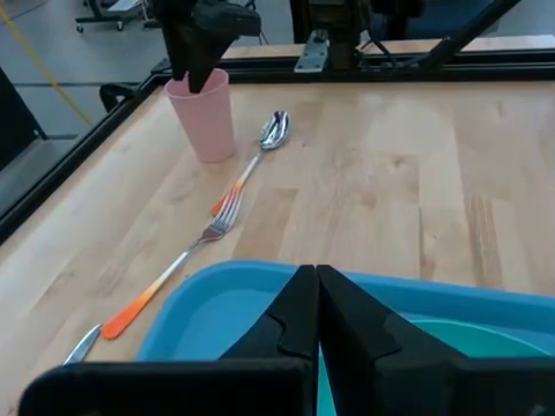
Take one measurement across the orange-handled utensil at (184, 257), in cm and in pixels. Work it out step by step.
Physical size: about 20.7 cm
Edge pixels: (107, 339), (240, 200)
Apparent size = sqrt((240 - 107)^2 + (339 - 200)^2) = 192 px
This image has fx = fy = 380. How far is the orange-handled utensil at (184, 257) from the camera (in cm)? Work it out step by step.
Depth = focal length * physical size / apparent size = 380 * 20.7 / 192 = 41.0 cm
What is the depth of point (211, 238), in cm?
42.1
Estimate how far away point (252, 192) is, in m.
0.469
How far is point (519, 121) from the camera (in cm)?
49.9
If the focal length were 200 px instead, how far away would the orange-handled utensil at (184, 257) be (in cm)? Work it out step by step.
Depth = focal length * physical size / apparent size = 200 * 20.7 / 192 = 21.6 cm
